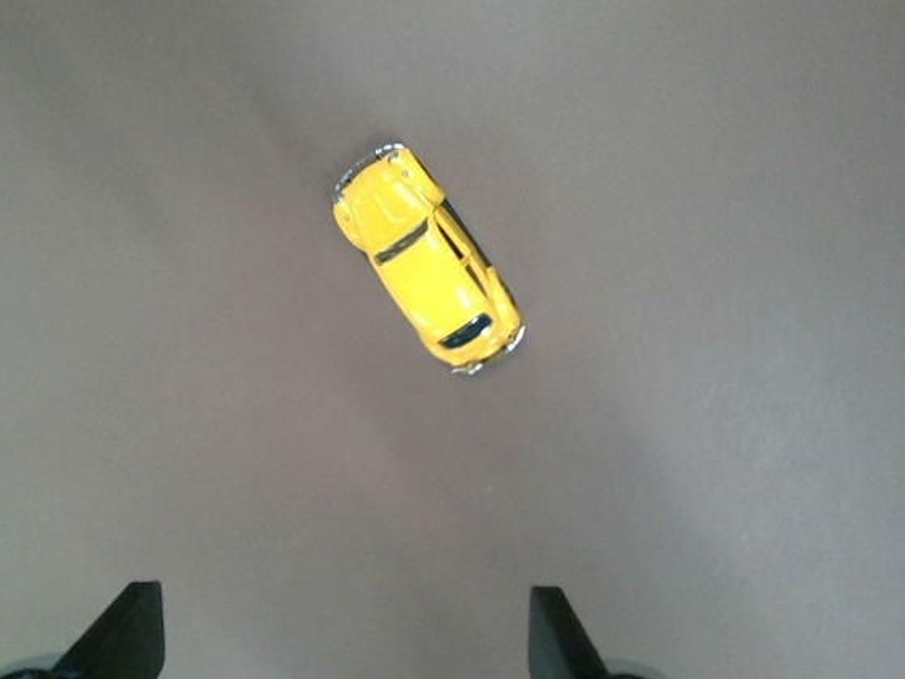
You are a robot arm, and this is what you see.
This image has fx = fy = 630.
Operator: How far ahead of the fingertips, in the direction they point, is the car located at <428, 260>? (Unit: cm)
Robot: 12.1
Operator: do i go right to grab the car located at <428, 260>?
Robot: yep
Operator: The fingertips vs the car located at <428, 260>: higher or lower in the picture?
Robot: lower
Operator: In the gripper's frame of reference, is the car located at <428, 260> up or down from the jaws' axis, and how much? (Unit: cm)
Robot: up 9.5
